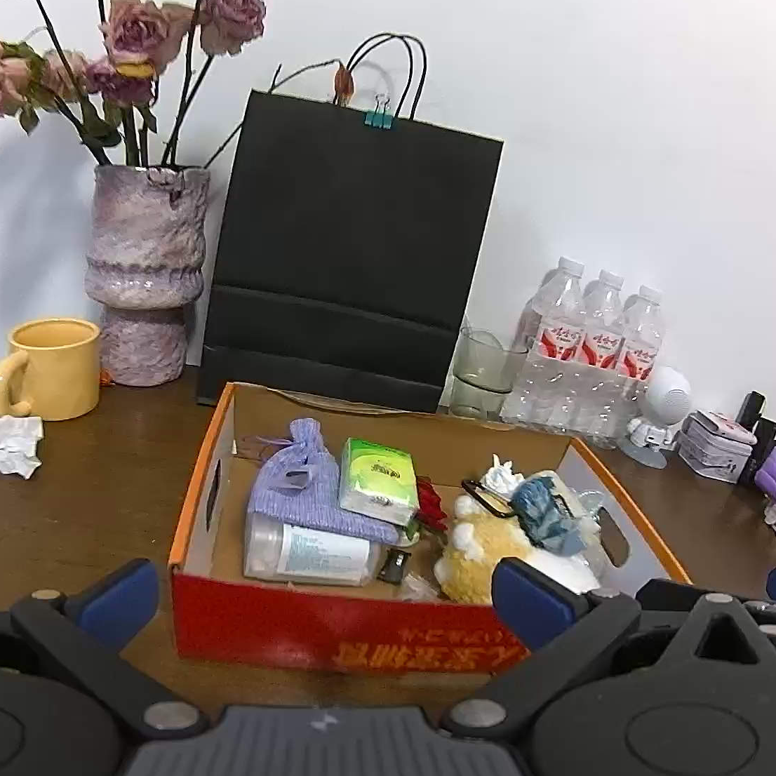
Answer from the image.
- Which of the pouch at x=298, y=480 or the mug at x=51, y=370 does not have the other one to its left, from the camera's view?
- the mug
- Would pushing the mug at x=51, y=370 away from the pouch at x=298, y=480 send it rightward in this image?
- no
